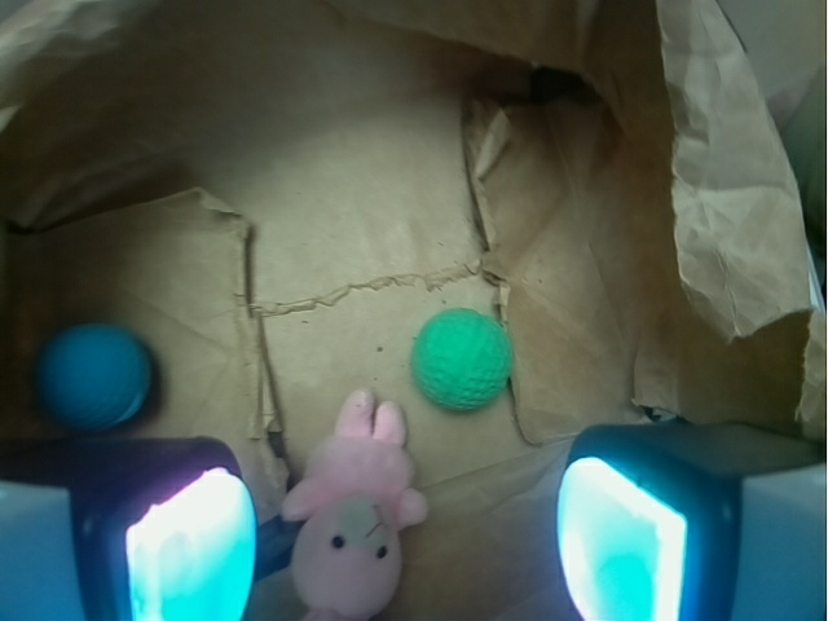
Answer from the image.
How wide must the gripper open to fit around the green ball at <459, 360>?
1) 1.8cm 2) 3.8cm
2
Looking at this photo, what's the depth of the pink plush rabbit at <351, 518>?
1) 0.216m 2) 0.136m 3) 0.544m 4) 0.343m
2
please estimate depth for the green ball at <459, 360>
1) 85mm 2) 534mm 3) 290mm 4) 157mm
4
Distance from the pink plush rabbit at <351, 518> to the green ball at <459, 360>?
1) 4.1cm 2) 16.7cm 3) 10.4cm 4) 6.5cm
4
